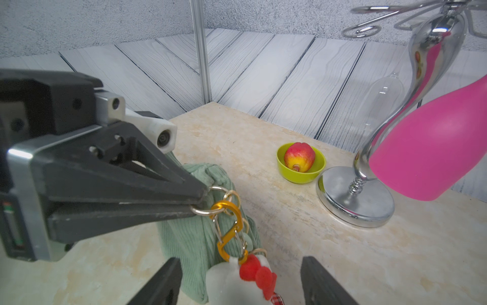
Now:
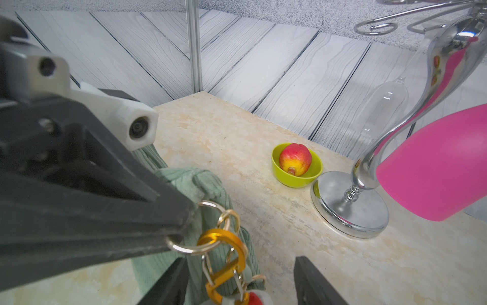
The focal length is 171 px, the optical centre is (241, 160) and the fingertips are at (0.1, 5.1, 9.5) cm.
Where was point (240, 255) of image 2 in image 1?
[238, 218]
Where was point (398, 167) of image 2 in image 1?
[387, 153]
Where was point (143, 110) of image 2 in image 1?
[167, 125]
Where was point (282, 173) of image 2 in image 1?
[287, 170]
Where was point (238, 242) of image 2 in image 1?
[237, 210]
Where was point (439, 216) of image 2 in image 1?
[429, 196]
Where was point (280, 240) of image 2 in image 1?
[286, 231]
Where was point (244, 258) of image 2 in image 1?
[241, 221]
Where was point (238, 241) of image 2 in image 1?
[238, 209]
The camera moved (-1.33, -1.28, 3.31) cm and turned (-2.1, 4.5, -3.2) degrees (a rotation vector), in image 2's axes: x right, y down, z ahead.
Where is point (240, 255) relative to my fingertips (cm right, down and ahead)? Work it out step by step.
Same point in image 1: (238, 218)
Lens distortion: small
Without the rotation = (238, 218) rotated by (2.1, -4.5, 3.2) degrees = (222, 211)
Parallax in y = 211 - 255 = -44 px
Pixels from centre = 211 - 160 = 51 px
Depth = (focal length × move down - pixels from centre × move ahead) / parallax = (171 × (-1.28) - 51 × 3.31) / (-44) = (-218.88 - 168.81) / (-44) = -387.69 / (-44) = 8.8 cm
Right of the camera ≈ -0.1 cm
Down from the camera ≈ 4.6 cm
Offset = (right, down, depth) - fingertips = (-0.1, 4.6, 8.8) - (0.1, 5.1, 9.5) = (-0.2, -0.5, -0.7) cm
Is that point where the fingertips would close? yes
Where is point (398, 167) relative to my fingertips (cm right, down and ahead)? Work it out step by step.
Same point in image 1: (387, 153)
Lens distortion: small
Without the rotation = (387, 153) rotated by (2.1, -4.5, 3.2) degrees = (366, 155)
Parallax in x = 366 - 398 = -32 px
Pixels from centre = 366 - 241 = 125 px
Depth = (focal length × move right - pixels from centre × move ahead) / parallax = (171 × (-1.33) - 125 × 3.31) / (-32) = (-227.43 - 413.75) / (-32) = -641.18 / (-32) = 20.0 cm
Right of the camera ≈ 18.5 cm
Down from the camera ≈ 0.7 cm
Offset = (right, down, depth) - fingertips = (18.5, 0.7, 20.0) - (0.1, 5.1, 9.5) = (18.4, -4.4, 10.5) cm
Is that point where the fingertips would close? no
